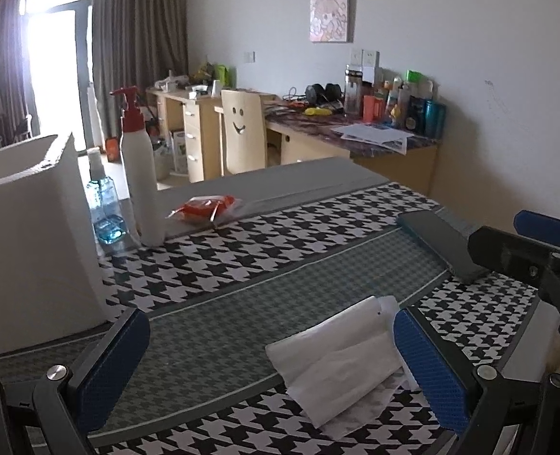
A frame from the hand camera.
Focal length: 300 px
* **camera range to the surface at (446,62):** 0.875 m
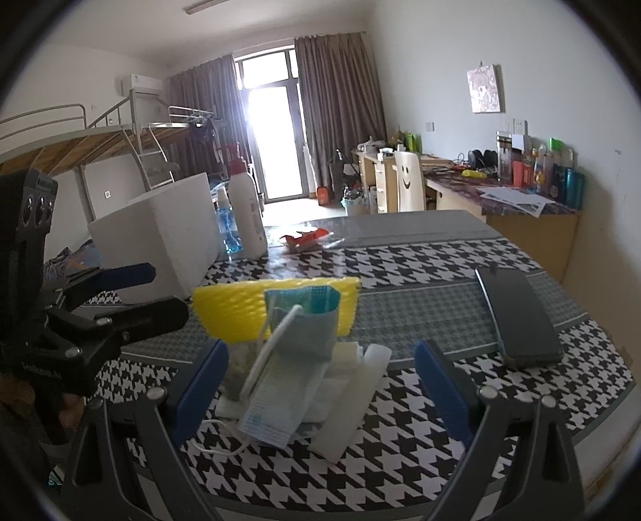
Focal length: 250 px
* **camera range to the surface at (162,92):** 2.387 m
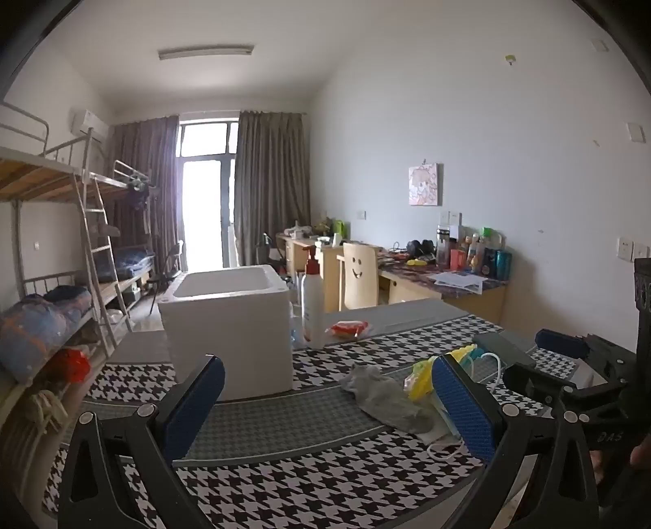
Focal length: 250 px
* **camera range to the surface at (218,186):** 3.286 m
